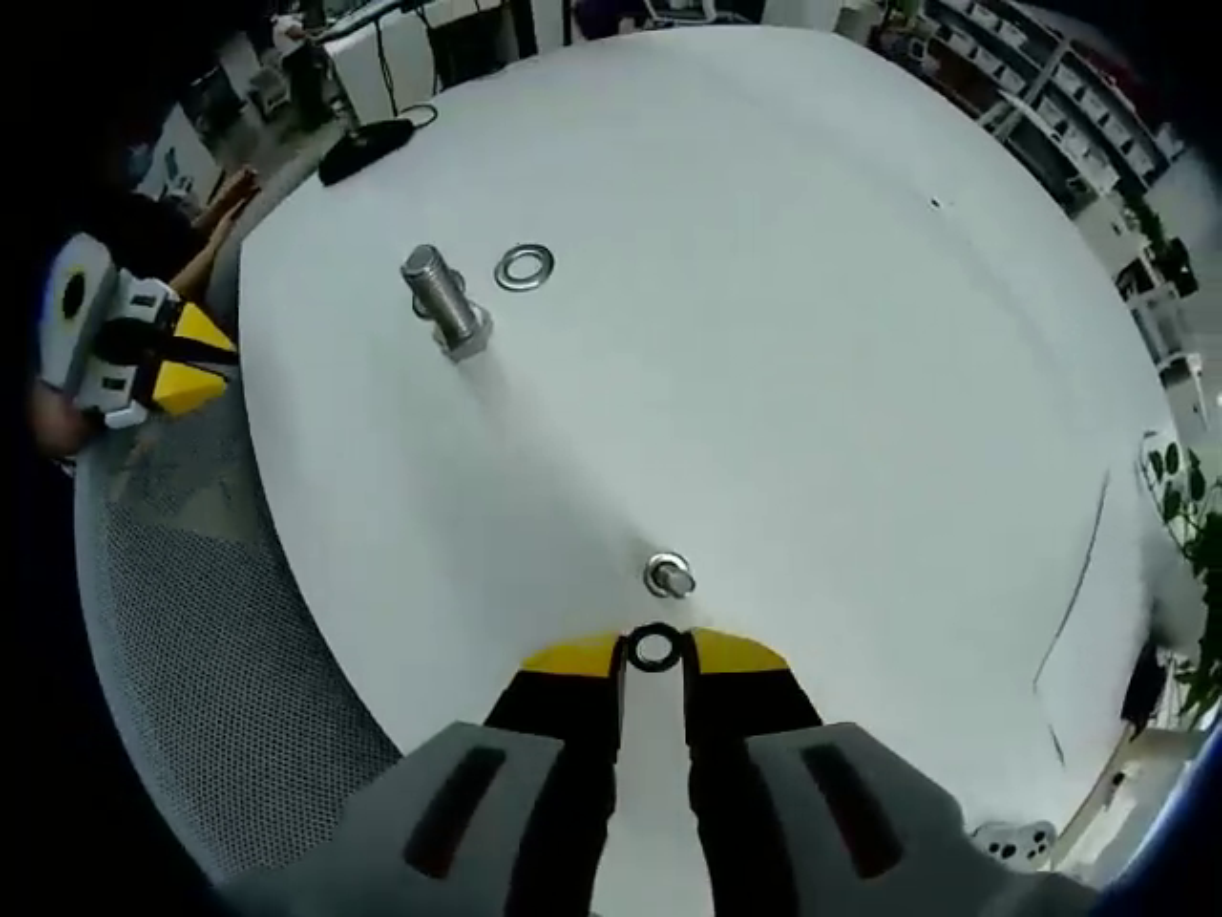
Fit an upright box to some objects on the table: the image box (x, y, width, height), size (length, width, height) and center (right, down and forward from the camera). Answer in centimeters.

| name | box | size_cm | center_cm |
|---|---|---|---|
| silver metal bolt | [401, 245, 90, 116] | [2.6, 2.4, 6.8] | [-8.0, -7.2, 17.7] |

